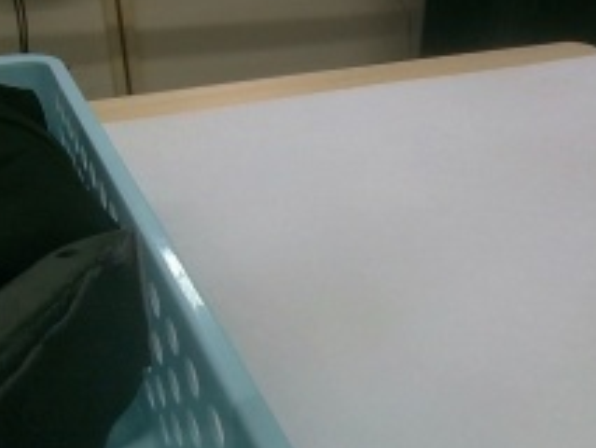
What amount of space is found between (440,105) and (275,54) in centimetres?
127.4

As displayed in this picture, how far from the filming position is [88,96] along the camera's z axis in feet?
4.898

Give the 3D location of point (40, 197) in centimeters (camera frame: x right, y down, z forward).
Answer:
(-7.3, -0.8, 18.3)

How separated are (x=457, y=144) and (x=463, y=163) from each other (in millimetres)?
29

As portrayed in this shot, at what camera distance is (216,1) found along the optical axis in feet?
5.022

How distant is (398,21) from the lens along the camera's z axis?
1.813 metres

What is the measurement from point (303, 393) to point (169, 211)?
144 mm

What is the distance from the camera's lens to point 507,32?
1518mm

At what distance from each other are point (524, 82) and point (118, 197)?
1.446 ft

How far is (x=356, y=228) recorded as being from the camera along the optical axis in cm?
32.2

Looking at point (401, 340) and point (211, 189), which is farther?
point (211, 189)

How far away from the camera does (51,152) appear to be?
199 millimetres

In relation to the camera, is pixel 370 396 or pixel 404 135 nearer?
pixel 370 396

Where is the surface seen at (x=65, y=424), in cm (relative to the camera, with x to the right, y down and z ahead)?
(-2.6, 2.3, 7.3)

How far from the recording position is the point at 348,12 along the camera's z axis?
1715 millimetres

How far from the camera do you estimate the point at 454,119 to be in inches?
17.74

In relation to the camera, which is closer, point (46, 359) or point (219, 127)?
point (46, 359)
